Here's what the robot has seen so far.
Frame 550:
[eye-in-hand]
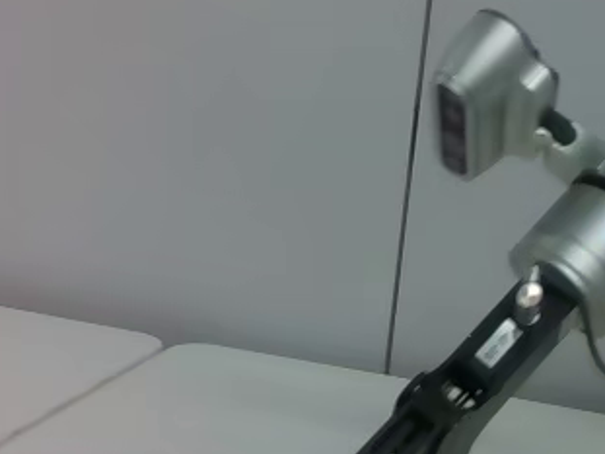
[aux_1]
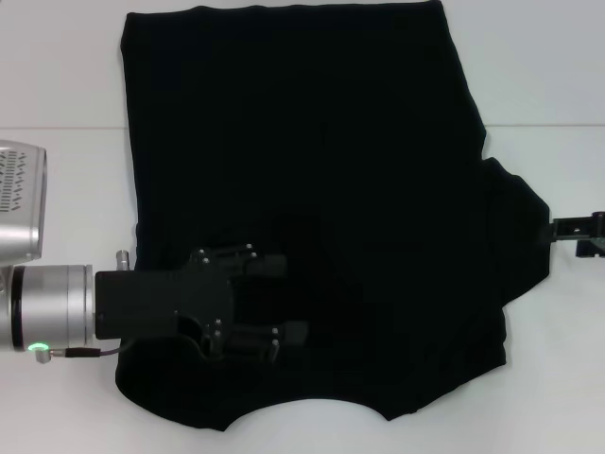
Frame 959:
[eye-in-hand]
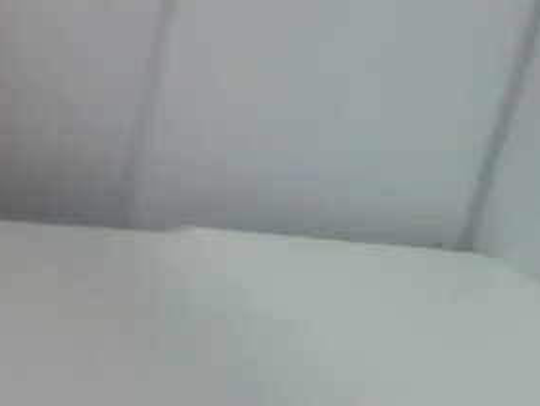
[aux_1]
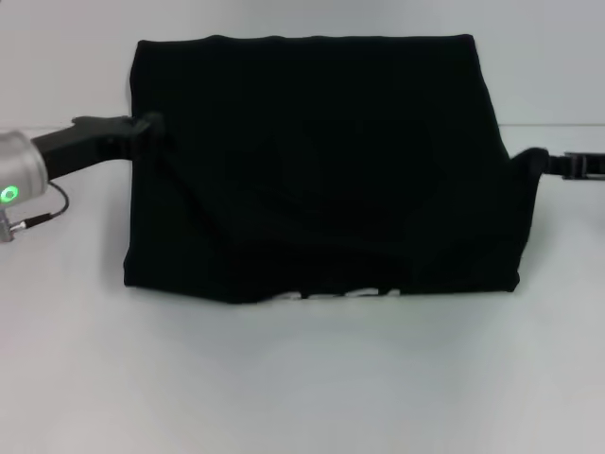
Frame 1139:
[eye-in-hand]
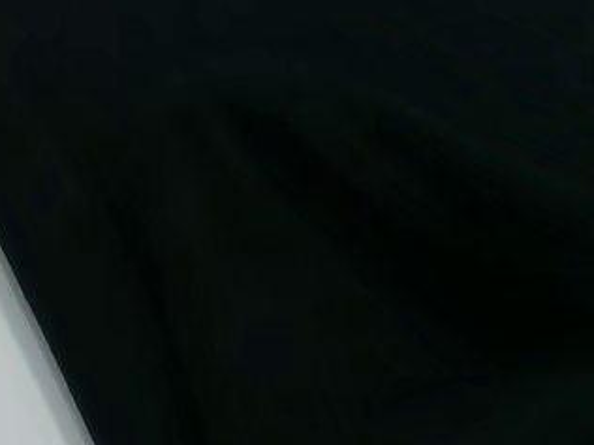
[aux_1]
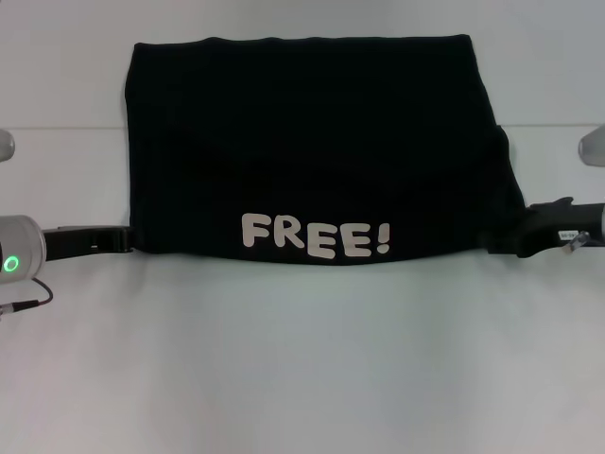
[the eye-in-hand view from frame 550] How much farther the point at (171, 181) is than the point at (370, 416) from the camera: 14 cm.
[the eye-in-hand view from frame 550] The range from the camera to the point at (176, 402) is 78 cm.
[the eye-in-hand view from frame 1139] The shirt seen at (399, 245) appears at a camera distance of 33 cm.
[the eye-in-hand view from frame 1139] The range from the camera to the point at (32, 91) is 32 cm.
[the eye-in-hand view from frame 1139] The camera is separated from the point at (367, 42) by 41 cm.
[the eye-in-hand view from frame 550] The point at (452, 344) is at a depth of 89 cm.
